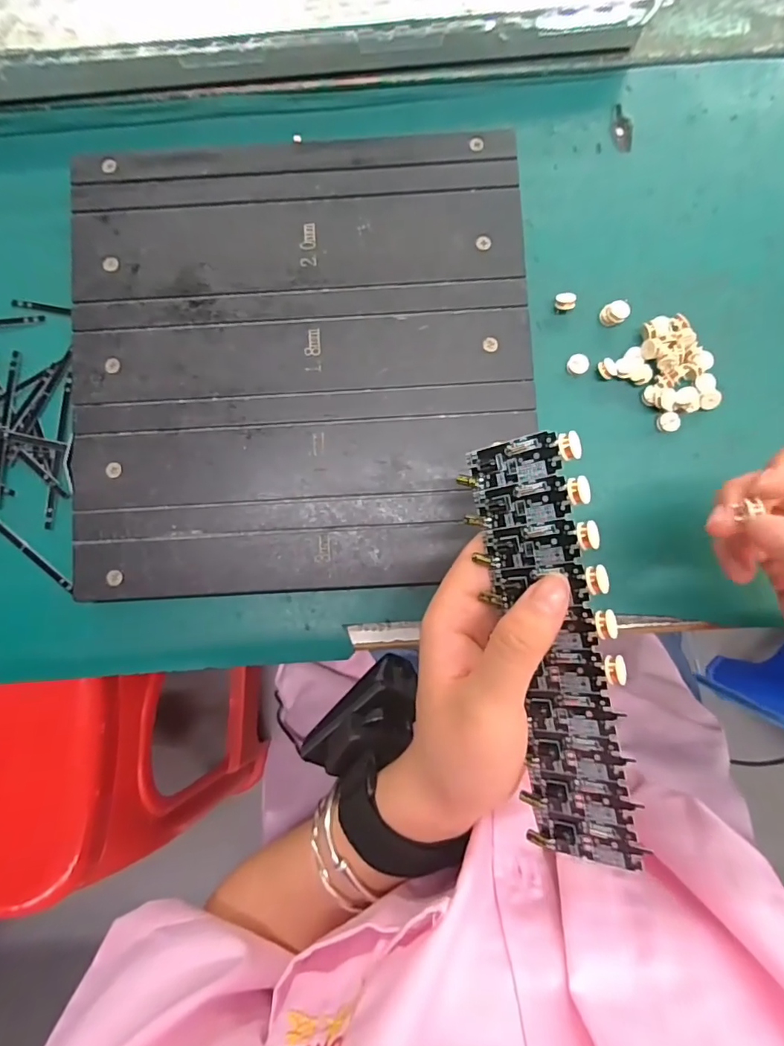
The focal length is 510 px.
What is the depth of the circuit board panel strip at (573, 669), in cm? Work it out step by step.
Opposite edges: (517, 438), (601, 865)
Actual size ≈ 15.9 cm
Size in the image = √((601 − 517)² + (865 − 438)²) = 435 px
Distance from the camera = focal length × actual size ÷ size in the image = 510 × 15.9 ÷ 435 = 18.6 cm
